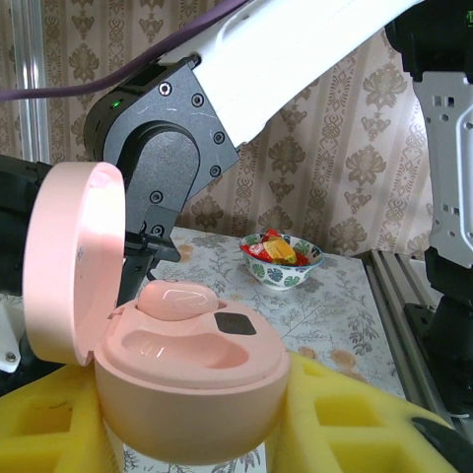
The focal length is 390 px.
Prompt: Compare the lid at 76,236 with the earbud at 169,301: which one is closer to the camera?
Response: The lid

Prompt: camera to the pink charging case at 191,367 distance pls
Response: 6.5 cm

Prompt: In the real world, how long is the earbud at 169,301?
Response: 1.9 cm

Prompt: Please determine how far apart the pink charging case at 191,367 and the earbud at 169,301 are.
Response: 2.6 cm

